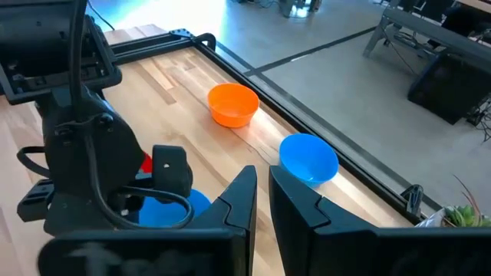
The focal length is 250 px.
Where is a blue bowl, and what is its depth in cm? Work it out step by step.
Pixel: (308, 156)
Endpoints: (283, 140), (334, 175)
Apparent size = √((334 − 283)² + (175 − 140)²) = 62 px
Actual size ≈ 11.9 cm
Depth = focal length × actual size ÷ apparent size = 250 × 11.9 ÷ 62 = 48.0 cm
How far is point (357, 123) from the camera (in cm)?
206.5
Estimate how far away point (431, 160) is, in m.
1.915
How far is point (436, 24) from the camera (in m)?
2.361
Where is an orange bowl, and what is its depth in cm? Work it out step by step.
Pixel: (232, 99)
Endpoints: (209, 105), (258, 105)
Apparent size = 258 − 209 = 49 px
Actual size ≈ 11.6 cm
Depth = focal length × actual size ÷ apparent size = 250 × 11.6 ÷ 49 = 59.2 cm
